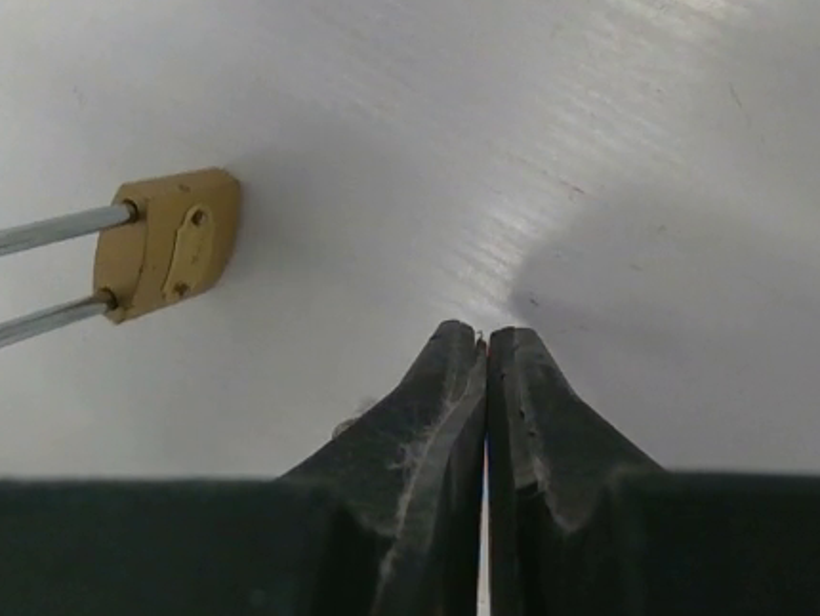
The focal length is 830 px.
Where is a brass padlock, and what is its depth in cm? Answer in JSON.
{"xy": [161, 252], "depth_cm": 15.9}
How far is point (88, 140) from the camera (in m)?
0.188
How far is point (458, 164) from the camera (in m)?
0.161
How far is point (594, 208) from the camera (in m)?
0.154
